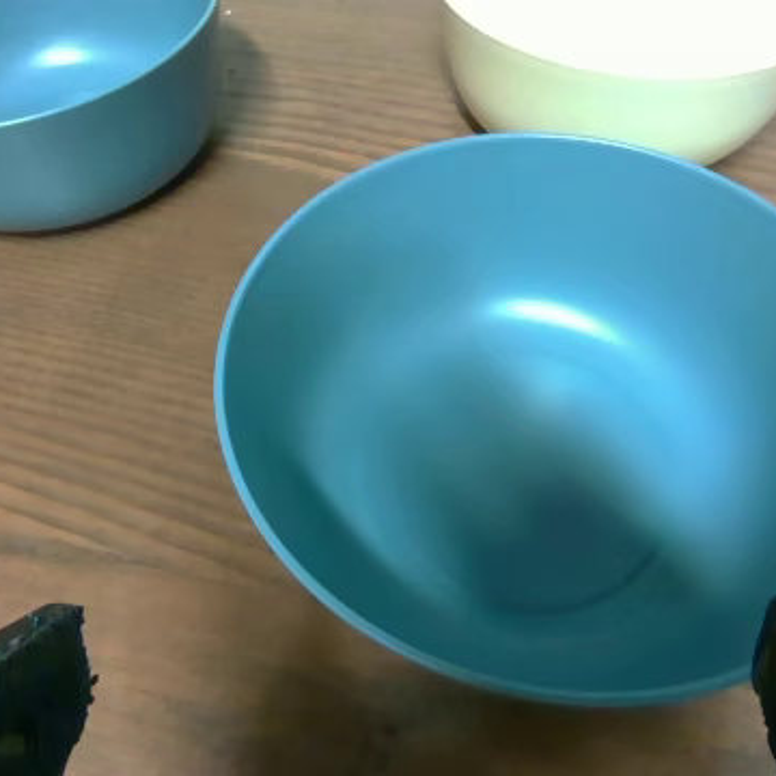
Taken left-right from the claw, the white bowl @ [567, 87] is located 5.8 centimeters to the right.
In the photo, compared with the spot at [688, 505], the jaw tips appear lower.
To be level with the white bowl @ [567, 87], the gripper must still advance 20.1 centimeters.
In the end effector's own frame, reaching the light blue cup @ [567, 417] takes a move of 5.3 centimeters to the right, 3.7 centimeters down and 13.2 centimeters forward.
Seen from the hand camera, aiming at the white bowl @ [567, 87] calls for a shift up.
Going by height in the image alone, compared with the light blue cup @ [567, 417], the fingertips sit lower.
